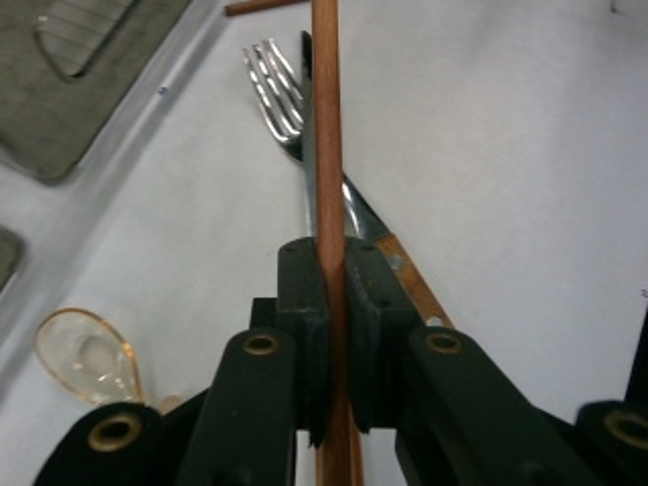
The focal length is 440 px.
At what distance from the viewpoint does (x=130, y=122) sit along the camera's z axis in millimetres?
198

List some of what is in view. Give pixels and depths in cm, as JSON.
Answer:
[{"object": "fork", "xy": [276, 77], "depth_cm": 20.9}]

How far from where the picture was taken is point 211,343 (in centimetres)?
16.8

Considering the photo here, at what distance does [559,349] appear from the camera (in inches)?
6.84

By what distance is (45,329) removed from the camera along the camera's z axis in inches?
6.54

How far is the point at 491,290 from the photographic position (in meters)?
0.18

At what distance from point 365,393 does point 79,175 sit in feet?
0.56

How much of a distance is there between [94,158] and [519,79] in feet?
0.66

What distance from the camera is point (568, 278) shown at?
0.18m

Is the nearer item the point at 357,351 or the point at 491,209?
the point at 357,351

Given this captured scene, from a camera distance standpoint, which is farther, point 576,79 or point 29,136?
point 576,79

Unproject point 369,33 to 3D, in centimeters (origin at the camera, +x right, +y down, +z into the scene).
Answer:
(2.3, -10.5, 22.2)

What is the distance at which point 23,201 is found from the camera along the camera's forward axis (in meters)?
0.18

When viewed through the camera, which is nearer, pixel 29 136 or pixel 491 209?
pixel 29 136

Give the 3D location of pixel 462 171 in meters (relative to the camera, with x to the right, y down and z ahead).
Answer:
(0.060, -0.032, 0.198)

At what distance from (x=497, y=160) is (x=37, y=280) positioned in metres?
0.20

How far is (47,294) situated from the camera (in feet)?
0.56

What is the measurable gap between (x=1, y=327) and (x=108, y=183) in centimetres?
7.3
